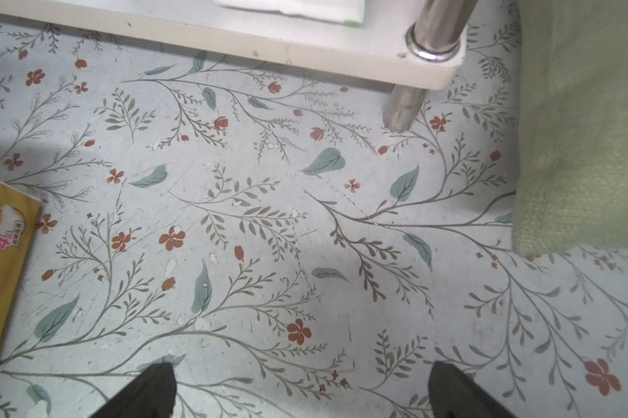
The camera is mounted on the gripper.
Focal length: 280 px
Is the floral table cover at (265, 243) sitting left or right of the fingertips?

left

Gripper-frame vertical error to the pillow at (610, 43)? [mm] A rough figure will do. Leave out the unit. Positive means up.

102

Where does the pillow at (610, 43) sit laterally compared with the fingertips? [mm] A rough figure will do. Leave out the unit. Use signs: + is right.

149

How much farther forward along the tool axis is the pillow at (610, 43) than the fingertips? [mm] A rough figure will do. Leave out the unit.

95

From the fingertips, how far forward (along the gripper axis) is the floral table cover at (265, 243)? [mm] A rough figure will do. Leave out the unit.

105

